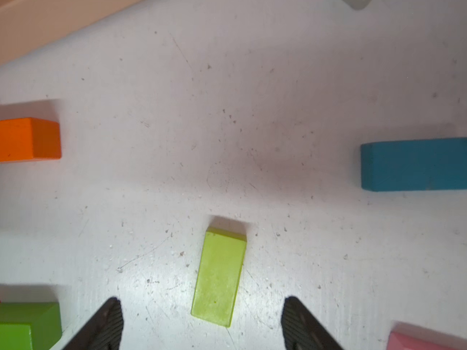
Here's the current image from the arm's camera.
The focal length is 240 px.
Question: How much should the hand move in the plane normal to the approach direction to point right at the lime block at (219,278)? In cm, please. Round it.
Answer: Right: 1cm and down: 5cm

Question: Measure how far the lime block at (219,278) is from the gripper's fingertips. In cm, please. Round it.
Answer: Roughly 8cm

